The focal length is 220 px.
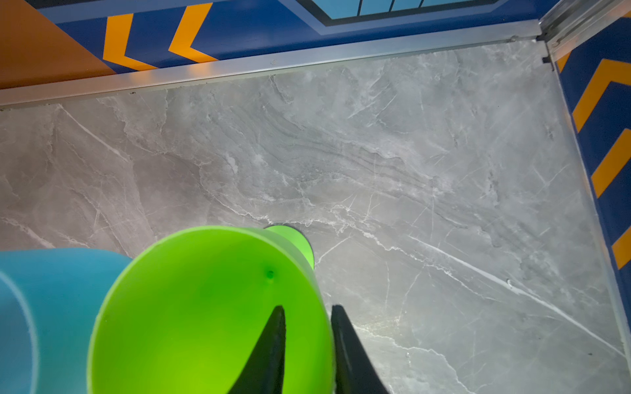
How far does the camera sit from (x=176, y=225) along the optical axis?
0.811 ft

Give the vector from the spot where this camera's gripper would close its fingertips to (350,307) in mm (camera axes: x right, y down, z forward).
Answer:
(45, 64, 136)

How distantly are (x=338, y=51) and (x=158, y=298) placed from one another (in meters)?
0.297

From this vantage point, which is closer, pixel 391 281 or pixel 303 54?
pixel 391 281

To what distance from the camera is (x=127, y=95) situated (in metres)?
0.271

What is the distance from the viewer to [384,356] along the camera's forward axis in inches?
8.78

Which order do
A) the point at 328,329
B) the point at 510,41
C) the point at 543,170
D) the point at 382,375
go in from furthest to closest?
1. the point at 510,41
2. the point at 543,170
3. the point at 382,375
4. the point at 328,329

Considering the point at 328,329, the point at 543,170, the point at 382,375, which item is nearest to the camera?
the point at 328,329

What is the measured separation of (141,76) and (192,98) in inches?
3.37

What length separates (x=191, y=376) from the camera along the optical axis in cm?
10.0

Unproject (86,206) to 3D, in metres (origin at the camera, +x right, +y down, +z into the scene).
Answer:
(-0.254, 0.017, 0.253)

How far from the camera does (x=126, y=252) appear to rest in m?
0.245

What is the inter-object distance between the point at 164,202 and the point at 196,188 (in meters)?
0.039

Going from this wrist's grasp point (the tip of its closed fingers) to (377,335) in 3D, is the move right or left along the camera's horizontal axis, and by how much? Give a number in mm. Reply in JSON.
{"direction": "right", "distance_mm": 72}

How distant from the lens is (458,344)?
8.77 inches

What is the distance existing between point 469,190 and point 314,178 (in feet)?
0.563

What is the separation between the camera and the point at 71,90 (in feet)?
0.930

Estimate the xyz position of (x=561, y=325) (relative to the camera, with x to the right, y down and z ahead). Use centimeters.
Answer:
(25.5, 12.7, 22.3)

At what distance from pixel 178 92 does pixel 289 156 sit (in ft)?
0.514

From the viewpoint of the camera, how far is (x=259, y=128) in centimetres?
26.0

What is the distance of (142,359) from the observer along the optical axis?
0.088 meters

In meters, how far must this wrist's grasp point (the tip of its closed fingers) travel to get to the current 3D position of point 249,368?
0.035

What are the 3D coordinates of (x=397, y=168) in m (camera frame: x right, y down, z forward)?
(0.101, -0.024, 0.249)

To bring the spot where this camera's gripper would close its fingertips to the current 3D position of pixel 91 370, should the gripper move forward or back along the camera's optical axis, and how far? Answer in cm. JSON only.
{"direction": "back", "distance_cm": 2.1}

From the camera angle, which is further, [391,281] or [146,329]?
[391,281]

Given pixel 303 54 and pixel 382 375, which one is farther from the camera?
pixel 303 54

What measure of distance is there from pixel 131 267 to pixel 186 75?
0.904ft
